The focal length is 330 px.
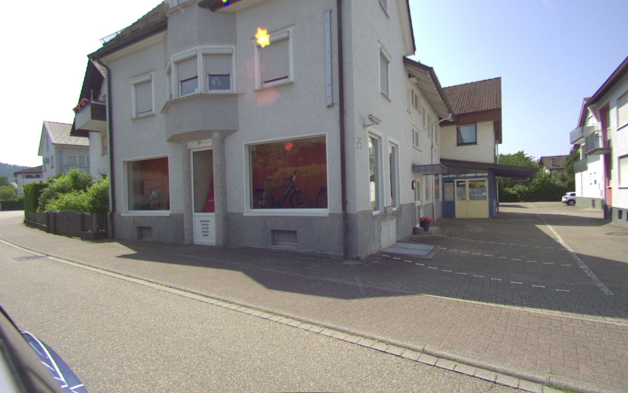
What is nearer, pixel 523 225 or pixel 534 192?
pixel 523 225

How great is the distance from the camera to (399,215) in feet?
34.1

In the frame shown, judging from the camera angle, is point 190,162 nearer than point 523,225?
Yes

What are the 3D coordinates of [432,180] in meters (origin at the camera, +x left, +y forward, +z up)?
(-6.57, 17.32, 0.76)

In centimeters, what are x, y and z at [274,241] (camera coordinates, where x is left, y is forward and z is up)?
(91, 859, -119)

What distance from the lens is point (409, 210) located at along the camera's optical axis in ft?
38.3

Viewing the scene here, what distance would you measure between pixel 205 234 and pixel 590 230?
52.6 feet

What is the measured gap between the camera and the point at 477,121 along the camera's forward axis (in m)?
19.3

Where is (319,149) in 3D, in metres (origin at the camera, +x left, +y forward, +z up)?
(-0.31, 9.80, 1.33)

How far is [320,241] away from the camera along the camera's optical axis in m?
7.78

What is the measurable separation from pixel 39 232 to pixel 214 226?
47.5 ft

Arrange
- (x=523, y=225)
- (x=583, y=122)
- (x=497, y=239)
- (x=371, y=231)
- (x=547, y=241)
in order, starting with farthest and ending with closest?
(x=583, y=122) > (x=523, y=225) > (x=497, y=239) > (x=547, y=241) > (x=371, y=231)

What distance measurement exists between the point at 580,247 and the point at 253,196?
9716 millimetres

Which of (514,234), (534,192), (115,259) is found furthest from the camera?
(534,192)

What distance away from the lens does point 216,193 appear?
9002 millimetres

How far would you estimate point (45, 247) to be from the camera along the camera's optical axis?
1161 cm

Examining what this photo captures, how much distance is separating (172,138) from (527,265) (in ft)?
32.3

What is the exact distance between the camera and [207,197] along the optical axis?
10267 millimetres

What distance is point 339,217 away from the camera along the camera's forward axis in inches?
296

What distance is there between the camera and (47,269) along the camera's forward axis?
774 cm

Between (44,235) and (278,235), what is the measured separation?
1376 centimetres

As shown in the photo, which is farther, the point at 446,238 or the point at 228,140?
the point at 446,238

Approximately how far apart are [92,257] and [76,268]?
1.46 m
